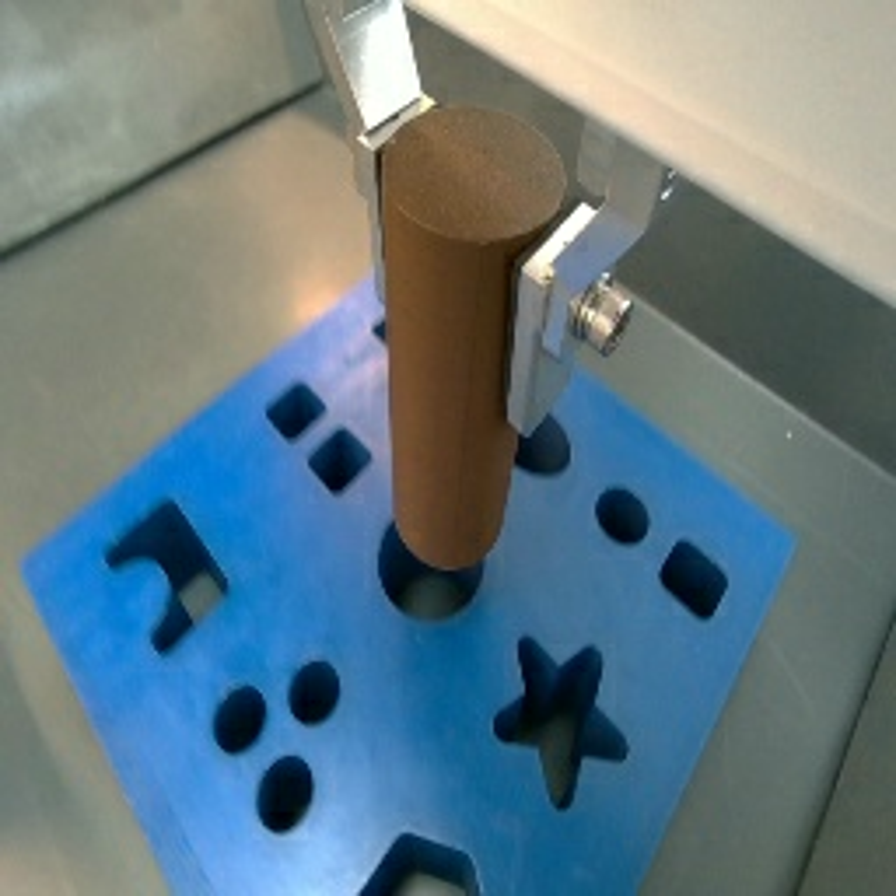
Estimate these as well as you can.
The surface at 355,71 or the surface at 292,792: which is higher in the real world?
The surface at 355,71
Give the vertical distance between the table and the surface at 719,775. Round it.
Around 0.00 m
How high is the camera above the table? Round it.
Around 0.24 m
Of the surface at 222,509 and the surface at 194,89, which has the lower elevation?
The surface at 194,89
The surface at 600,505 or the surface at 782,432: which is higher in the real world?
The surface at 600,505
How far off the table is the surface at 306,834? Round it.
Around 0.05 m
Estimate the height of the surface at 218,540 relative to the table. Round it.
Around 0.05 m
